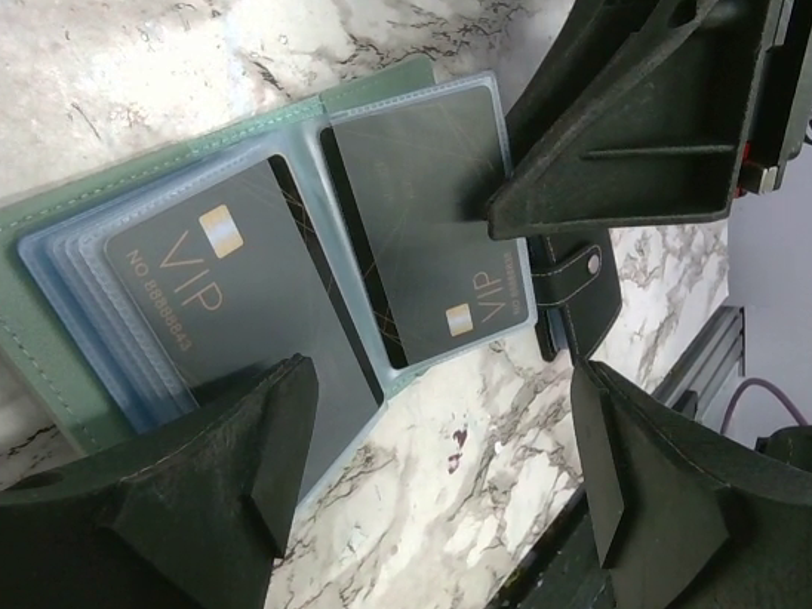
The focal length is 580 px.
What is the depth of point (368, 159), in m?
0.175
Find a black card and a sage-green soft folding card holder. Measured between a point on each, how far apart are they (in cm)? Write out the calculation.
Black card: pixel (415, 168), depth ≈ 18.1 cm
Sage-green soft folding card holder: pixel (27, 331), depth ≈ 11.3 cm
Gap across the image ≈ 8.5 cm
Depth gap = 18.1 − 11.3 = 6.8 cm
Total distance = √(gap across the image² + depth gap²) = √(8.5² + 6.8²) = 10.9 cm
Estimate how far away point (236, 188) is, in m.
0.142
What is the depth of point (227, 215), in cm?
14.0
